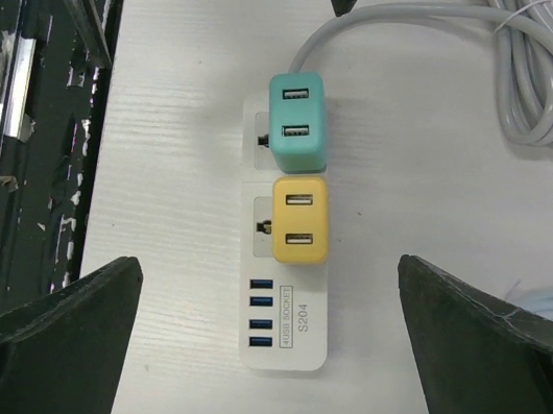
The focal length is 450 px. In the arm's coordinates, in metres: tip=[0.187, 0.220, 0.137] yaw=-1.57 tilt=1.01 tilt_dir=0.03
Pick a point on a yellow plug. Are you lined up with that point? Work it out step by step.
Yellow plug: pixel (299, 227)
Going straight down, the gripper lands at: (276, 265)
Gap right in the picture ≈ 0.012 m
Gap up in the picture ≈ 0.017 m
Picture right, in the arm's axes = (cos(yaw), sin(yaw)) = (cos(-1.57), sin(-1.57)) = (0.001, -1.000)
Picture up, in the arm's axes = (-sin(yaw), cos(yaw)) = (1.000, 0.001)
Move = gap right × picture right + gap up × picture up = 0.012 × (0.001, -1.000) + 0.017 × (1.000, 0.001) = (0.017, -0.012) m
New position = tip + move = (0.187, 0.220) + (0.017, -0.012) = (0.204, 0.208) m
Distance to move = √(0.017² + (-0.012)²) = 0.021 m
Lined up (within 0.02 m)? 0.021 ≥ 0.02, so no
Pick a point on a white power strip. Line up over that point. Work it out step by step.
White power strip: pixel (290, 285)
Going straight down, the gripper lands at: (276, 265)
Gap right in the picture ≈ 0.008 m
Gap up in the picture ≈ -0.011 m
Picture right, in the arm's axes = (cos(yaw), sin(yaw)) = (cos(-1.57), sin(-1.57)) = (0.001, -1.000)
Picture up, in the arm's axes = (-sin(yaw), cos(yaw)) = (1.000, 0.001)
Move = gap right × picture right + gap up × picture up = 0.008 × (0.001, -1.000) + (-0.011) × (1.000, 0.001) = (-0.011, -0.008) m
New position = tip + move = (0.187, 0.220) + (-0.011, -0.008) = (0.176, 0.212) m
Distance to move = √((-0.011)² + (-0.008)²) = 0.014 m
Lined up already (within 0.02 m)? 0.014 < 0.02, so yes
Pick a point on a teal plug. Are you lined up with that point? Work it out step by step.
Teal plug: pixel (296, 138)
Going straight down, the gripper lands at: (276, 265)
Gap right in the picture ≈ 0.011 m
Gap up in the picture ≈ 0.058 m
Picture right, in the arm's axes = (cos(yaw), sin(yaw)) = (cos(-1.57), sin(-1.57)) = (0.001, -1.000)
Picture up, in the arm's axes = (-sin(yaw), cos(yaw)) = (1.000, 0.001)
Move = gap right × picture right + gap up × picture up = 0.011 × (0.001, -1.000) + 0.058 × (1.000, 0.001) = (0.058, -0.011) m
New position = tip + move = (0.187, 0.220) + (0.058, -0.011) = (0.245, 0.209) m
Distance to move = √(0.058² + (-0.011)²) = 0.059 m
Lined up (within 0.02 m)? 0.059 ≥ 0.02, so no
